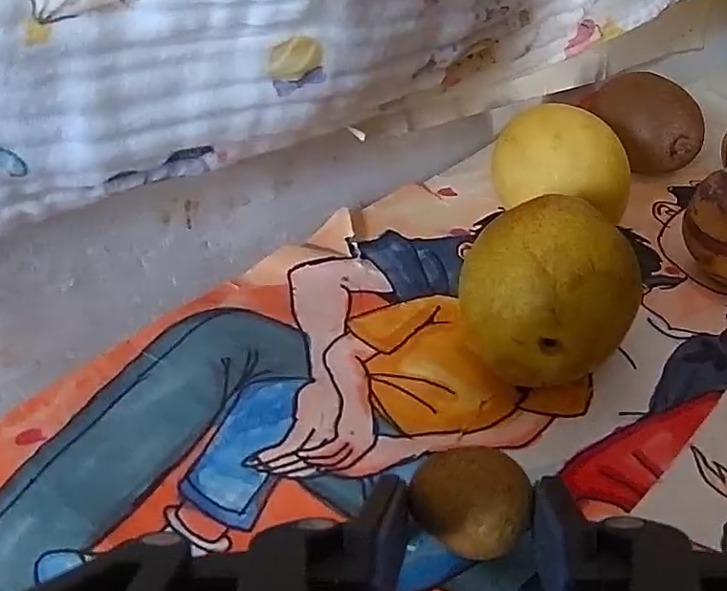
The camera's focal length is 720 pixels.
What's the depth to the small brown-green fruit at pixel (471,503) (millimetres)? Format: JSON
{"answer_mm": 143}

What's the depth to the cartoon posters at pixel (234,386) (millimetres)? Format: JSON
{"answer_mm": 206}

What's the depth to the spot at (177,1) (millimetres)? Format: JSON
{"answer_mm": 145}

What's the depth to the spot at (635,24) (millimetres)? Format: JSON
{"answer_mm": 328}

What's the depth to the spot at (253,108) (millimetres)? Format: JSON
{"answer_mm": 178}

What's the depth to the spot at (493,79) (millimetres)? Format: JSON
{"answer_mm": 263}

